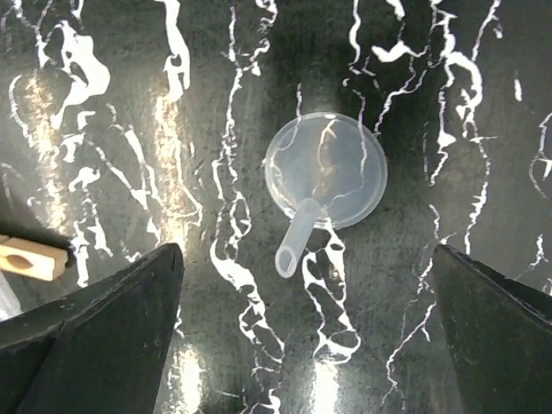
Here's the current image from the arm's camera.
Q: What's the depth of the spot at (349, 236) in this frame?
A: Roughly 24.5 cm
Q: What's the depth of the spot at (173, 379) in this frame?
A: Roughly 31.2 cm
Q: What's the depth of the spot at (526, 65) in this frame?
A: Roughly 19.4 cm
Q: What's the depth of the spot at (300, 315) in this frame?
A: Roughly 27.1 cm
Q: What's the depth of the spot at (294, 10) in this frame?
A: Roughly 20.9 cm
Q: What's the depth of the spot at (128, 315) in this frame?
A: Roughly 10.8 cm
